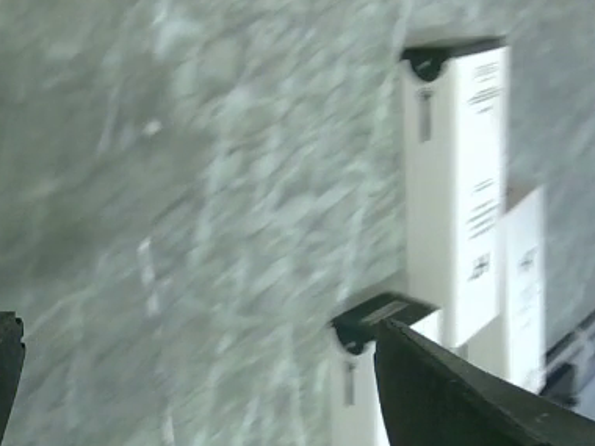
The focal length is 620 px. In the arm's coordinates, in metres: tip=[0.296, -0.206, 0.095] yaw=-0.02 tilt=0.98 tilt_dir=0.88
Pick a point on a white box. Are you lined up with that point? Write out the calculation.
White box: pixel (454, 80)
Going straight down, the gripper lands at: (41, 276)
Gap right in the image ≈ 0.202 m
Gap up in the image ≈ 0.078 m
Image right, in the arm's axes = (cos(yaw), sin(yaw)) = (cos(-0.02), sin(-0.02)) = (1.000, -0.020)
Image up, in the arm's axes = (-sin(yaw), cos(yaw)) = (0.020, 1.000)
Move = gap right × image right + gap up × image up = 0.202 × (1.000, -0.020) + 0.078 × (0.020, 1.000) = (0.204, 0.074) m
Target = tip + move = (0.296, -0.206) + (0.204, 0.074) = (0.500, -0.132) m
Length of the move = √(0.204² + 0.074²) = 0.217 m
Lined up (within 0.02 m)? 0.217 ≥ 0.02, so no
